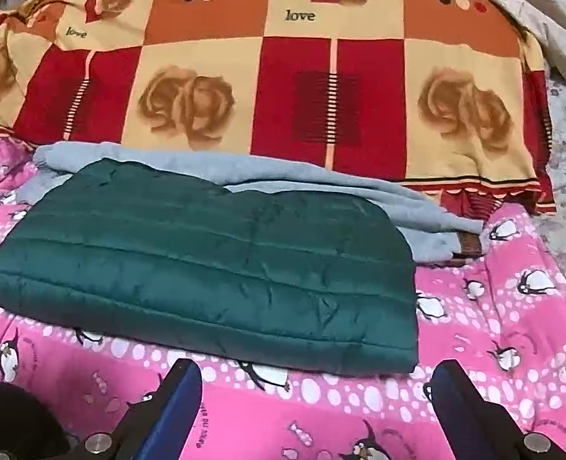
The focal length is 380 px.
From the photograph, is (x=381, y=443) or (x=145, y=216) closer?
(x=381, y=443)

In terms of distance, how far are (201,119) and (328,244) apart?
419 millimetres

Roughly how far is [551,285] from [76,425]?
1.805ft

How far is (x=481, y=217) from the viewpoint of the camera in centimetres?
57.4

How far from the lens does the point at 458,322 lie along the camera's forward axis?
41.5 centimetres

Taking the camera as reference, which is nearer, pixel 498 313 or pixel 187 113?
pixel 498 313

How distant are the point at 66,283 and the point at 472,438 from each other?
0.360 metres

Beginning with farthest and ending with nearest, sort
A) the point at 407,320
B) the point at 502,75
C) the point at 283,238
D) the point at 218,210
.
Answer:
the point at 502,75, the point at 218,210, the point at 283,238, the point at 407,320

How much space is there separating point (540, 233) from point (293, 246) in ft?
1.434

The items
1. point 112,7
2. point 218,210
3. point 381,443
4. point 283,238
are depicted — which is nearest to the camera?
point 381,443

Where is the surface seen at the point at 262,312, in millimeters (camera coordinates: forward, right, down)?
(323, -18, 70)

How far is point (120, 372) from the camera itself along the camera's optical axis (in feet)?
1.055

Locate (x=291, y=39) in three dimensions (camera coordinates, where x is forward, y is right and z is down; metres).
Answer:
(0.666, 0.010, -0.365)

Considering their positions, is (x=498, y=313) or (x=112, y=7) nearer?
(x=498, y=313)

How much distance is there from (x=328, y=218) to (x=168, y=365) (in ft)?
0.840

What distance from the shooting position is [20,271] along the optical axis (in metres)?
0.327

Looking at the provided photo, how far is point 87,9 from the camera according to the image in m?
0.708

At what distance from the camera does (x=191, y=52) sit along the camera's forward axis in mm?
692

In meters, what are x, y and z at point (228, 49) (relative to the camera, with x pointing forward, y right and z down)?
(0.681, -0.111, -0.352)

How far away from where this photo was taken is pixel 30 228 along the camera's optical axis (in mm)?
365

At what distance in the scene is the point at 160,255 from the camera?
349mm

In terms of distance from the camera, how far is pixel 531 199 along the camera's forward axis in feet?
1.826

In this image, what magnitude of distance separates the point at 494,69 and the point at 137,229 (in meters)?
0.670
